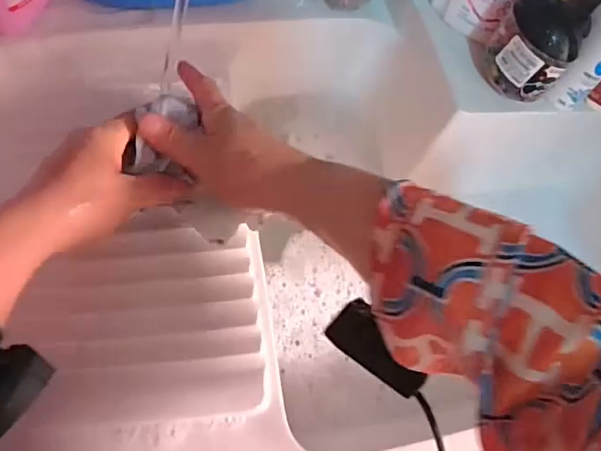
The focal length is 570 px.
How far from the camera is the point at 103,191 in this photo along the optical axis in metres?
0.34

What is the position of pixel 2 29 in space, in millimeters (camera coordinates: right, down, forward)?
(-265, -184, 441)

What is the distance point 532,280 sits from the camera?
25.9 centimetres

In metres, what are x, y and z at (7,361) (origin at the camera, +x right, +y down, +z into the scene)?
(-0.155, 0.075, 0.267)

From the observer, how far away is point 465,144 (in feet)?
1.82

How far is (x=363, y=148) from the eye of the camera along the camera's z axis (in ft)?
2.02

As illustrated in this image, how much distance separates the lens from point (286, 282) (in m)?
0.55

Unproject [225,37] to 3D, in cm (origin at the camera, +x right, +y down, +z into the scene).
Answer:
(-6.6, -17.9, 51.1)

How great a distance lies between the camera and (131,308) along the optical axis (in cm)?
38.8

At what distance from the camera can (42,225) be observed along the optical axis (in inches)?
11.78

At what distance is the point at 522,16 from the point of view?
411 mm

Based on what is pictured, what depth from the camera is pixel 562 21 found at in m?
0.42
